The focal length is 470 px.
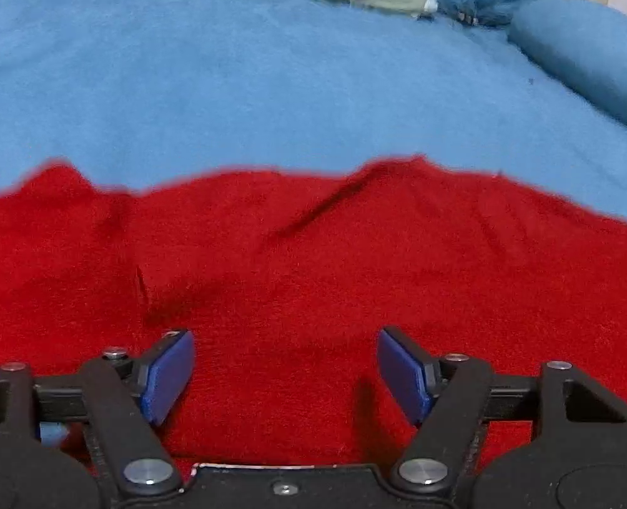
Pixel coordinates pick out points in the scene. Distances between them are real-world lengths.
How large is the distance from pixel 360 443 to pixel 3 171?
0.238 metres

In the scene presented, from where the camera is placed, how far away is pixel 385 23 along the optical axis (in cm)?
85.5

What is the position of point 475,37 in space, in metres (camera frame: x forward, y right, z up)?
(1.006, 0.405, 0.523)

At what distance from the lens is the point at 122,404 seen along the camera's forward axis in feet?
0.268

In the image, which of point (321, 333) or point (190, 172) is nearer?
point (321, 333)

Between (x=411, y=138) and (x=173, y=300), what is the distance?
272mm

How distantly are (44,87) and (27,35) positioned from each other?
0.584 ft

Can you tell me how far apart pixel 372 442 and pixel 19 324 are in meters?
0.140

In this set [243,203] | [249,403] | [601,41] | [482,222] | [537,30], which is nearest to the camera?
[249,403]

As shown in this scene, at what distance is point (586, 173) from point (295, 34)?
42.9cm

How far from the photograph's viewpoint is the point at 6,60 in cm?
34.9

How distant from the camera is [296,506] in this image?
5.7 centimetres

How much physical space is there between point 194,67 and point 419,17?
32.79 inches

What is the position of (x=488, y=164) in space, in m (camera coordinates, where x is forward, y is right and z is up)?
(0.385, 0.154, 0.077)

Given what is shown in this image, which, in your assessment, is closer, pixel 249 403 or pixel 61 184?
pixel 249 403

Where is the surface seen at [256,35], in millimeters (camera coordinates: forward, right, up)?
(558, -72, 285)

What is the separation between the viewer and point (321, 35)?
0.631 m

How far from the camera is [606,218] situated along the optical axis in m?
0.356

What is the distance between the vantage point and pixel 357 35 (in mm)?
690

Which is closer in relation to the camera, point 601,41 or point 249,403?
point 249,403

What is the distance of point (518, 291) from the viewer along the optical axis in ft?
0.809

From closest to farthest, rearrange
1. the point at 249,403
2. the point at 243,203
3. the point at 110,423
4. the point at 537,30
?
the point at 110,423 < the point at 249,403 < the point at 243,203 < the point at 537,30

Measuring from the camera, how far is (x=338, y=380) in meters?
0.176
